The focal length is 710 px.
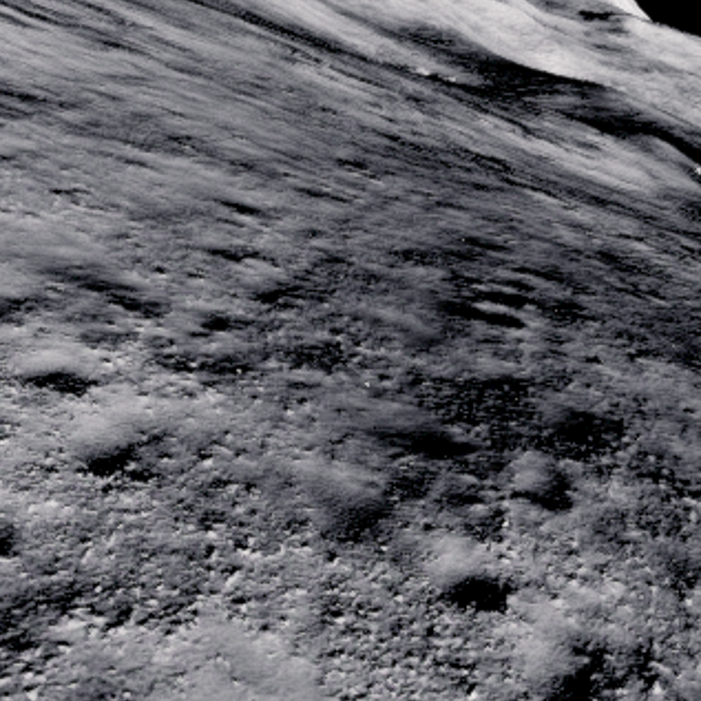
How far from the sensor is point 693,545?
8.08 meters

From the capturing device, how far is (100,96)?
43.8ft

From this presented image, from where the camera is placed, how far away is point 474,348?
1037 centimetres

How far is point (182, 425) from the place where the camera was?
6430mm

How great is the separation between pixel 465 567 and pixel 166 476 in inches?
107

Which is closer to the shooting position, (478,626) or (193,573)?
(193,573)

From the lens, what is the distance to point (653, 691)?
19.6ft

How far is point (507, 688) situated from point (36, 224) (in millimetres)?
7080

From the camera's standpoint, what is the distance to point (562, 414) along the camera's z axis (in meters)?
9.54

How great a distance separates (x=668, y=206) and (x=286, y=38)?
1742 cm

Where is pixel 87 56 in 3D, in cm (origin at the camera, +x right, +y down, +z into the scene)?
(-559, -608, 1514)

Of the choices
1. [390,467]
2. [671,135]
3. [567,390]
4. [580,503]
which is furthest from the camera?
[671,135]

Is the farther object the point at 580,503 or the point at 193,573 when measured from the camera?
the point at 580,503

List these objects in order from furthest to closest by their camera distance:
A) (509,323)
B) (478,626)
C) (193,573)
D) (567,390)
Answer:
1. (509,323)
2. (567,390)
3. (478,626)
4. (193,573)

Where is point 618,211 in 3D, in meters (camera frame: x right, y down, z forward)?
(7.88, -4.01, 24.93)

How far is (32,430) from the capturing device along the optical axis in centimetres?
552

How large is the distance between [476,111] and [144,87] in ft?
71.2

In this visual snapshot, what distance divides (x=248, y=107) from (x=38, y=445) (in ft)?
43.6

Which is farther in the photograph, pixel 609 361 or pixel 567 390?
pixel 609 361

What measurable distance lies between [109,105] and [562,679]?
1195 cm

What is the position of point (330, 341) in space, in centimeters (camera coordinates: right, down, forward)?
(-30, -7, 894)

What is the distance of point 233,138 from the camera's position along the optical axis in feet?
47.7

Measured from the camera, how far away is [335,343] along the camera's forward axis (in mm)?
8933
